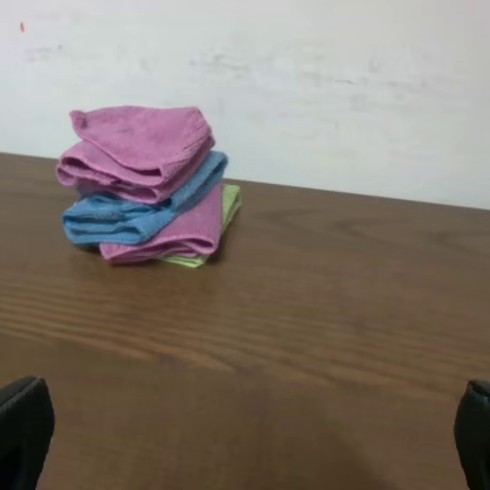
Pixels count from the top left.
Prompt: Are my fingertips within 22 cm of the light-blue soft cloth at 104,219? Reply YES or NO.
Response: NO.

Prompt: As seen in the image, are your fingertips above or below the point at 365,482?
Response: The fingertips appear above the point at 365,482 in the image.

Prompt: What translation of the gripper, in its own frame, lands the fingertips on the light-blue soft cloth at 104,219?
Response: Move 5.3 in left, 3.4 in down and 12.0 in forward.

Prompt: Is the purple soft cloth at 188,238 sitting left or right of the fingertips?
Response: The answer is left.

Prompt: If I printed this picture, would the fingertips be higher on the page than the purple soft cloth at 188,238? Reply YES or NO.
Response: NO.

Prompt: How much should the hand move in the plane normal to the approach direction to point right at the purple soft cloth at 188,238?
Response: The in-plane displacement from the gripper axis to the purple soft cloth at 188,238 amounts to 2.2 in left and 4.0 in down.

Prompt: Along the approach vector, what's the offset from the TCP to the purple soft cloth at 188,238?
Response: Approx. 11.8 in.

